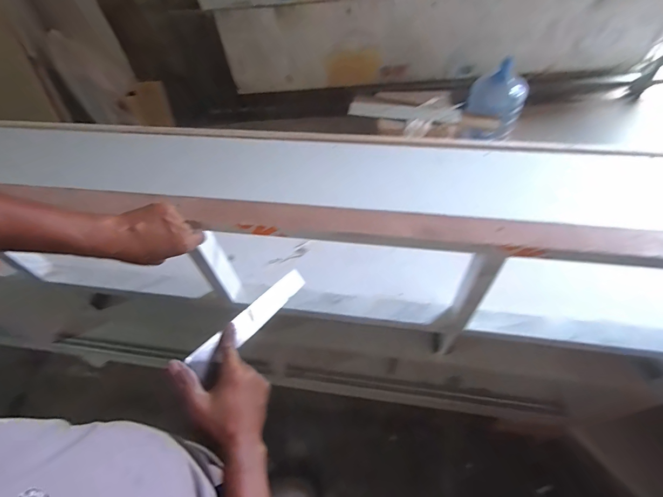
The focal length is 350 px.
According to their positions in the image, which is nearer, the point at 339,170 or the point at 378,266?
the point at 378,266

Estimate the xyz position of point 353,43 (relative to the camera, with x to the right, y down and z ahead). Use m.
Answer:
(0.131, -1.214, 2.098)

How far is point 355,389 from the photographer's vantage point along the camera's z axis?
1326 millimetres

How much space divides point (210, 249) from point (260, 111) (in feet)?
6.504

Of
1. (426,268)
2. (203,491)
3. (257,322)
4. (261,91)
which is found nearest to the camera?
(203,491)

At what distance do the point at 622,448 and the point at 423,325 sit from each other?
125.9 cm

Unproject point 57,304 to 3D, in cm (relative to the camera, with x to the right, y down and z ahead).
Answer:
(-143.5, 29.3, 185.7)

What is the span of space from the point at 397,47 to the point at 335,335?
1.924 meters

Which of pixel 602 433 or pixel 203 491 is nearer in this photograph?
pixel 203 491

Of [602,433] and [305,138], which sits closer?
[305,138]

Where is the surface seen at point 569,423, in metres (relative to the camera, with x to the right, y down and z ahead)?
(0.801, 0.591, 1.194)

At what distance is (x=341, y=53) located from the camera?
84.47 inches

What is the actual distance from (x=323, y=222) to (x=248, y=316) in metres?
0.200

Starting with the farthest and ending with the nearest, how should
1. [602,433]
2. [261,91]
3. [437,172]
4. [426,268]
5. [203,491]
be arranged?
[261,91], [602,433], [437,172], [426,268], [203,491]

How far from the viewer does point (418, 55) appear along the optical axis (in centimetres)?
218.2

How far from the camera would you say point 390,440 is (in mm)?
1297

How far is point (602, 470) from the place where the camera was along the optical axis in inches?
52.02

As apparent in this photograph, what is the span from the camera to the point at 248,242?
0.861m

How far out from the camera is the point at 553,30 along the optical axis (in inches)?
82.92

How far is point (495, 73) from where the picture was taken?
187.0 cm

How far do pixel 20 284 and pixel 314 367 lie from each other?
1.582 metres

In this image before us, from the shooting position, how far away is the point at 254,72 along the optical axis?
2174 mm

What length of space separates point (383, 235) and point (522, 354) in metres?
0.765
